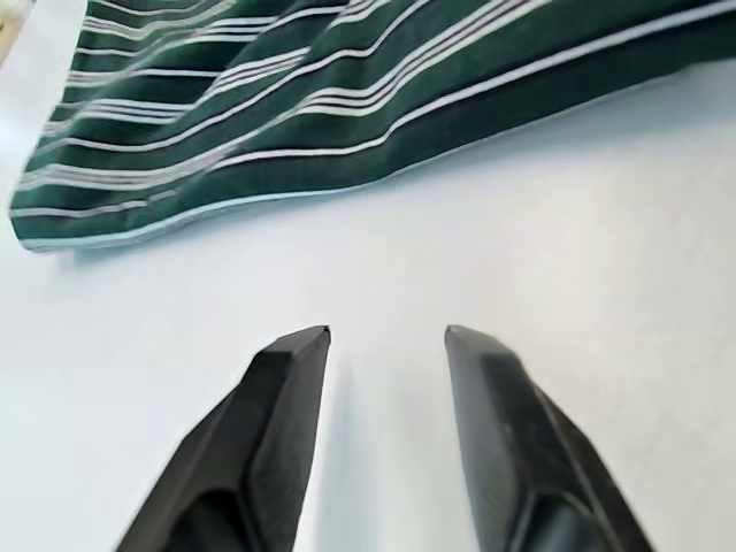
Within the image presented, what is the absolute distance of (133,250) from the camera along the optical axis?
0.617ft

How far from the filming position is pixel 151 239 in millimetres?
185

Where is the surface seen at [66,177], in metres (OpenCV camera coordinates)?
(-0.174, -0.069, 0.194)

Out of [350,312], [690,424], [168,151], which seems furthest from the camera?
[168,151]

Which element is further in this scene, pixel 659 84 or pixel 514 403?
pixel 659 84

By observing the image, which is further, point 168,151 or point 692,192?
point 168,151

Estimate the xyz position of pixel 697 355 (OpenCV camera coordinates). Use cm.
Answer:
(8.4, 1.5, 9.1)

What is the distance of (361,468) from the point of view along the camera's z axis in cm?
11.0

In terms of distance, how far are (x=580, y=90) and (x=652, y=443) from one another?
0.102 meters

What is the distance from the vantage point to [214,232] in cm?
17.0

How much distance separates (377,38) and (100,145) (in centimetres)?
16.9

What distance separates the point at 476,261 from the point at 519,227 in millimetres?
18

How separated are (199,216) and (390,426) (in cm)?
13.8

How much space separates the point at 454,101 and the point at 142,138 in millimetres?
183

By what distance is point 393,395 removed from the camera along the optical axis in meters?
0.114

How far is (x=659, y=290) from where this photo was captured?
0.322 feet

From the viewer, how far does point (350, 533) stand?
0.105m

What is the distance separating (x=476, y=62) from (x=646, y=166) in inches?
2.48

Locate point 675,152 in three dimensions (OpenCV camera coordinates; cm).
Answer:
(9.0, -4.5, 10.5)

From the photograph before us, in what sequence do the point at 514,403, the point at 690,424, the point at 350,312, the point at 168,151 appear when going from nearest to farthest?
the point at 514,403 < the point at 690,424 < the point at 350,312 < the point at 168,151

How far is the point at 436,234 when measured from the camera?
12.7 centimetres

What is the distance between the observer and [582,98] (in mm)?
107
